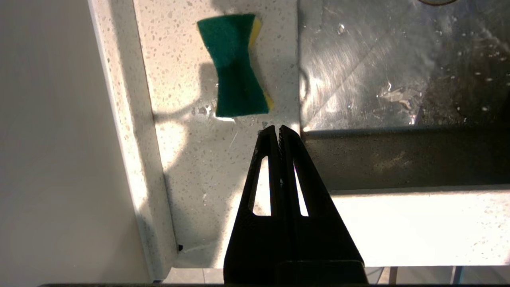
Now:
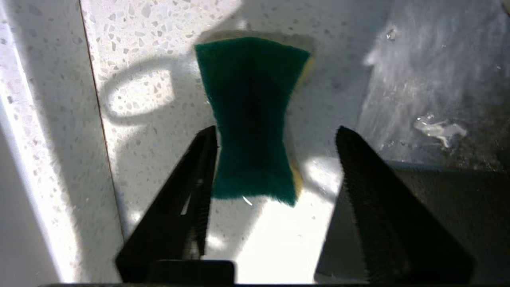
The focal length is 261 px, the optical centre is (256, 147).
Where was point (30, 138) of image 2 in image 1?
[116, 81]
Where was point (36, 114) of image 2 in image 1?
[120, 66]
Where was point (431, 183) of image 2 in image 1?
[405, 140]
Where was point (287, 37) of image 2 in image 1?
[245, 14]
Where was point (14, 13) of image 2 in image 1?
[113, 17]
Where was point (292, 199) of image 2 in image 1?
[266, 109]
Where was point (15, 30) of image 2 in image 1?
[113, 24]
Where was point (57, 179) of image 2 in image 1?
[129, 107]
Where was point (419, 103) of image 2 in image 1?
[374, 75]
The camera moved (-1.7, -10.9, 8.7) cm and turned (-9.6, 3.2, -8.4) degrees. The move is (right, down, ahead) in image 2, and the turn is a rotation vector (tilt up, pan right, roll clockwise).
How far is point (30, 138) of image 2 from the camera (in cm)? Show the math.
In image 1: (116, 81)
Lens distortion: small
Corrected for the turn = (116, 81) rotated by (9.6, -3.2, 8.4) degrees = (102, 5)
Parallax in y = 5 - 138 = -133 px
Pixels from centre = 5 - 147 = -142 px
Depth = (focal length × move down - pixels from centre × move ahead) / parallax = (261 × (-10.9) - (-142) × 8.7) / (-133) = (-2844.9 - (-1235.4)) / (-133) = -1609.5 / (-133) = 12.1 cm
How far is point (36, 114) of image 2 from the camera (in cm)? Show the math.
In image 1: (120, 66)
Lens distortion: small
Corrected for the turn = (120, 66) rotated by (9.6, -3.2, 8.4) degrees = (108, -12)
Parallax in y = -12 - 114 = -126 px
Pixels from centre = -12 - 147 = -159 px
Depth = (focal length × move down - pixels from centre × move ahead) / parallax = (261 × (-10.9) - (-159) × 8.7) / (-126) = (-2844.9 - (-1383.3)) / (-126) = -1461.6 / (-126) = 11.6 cm
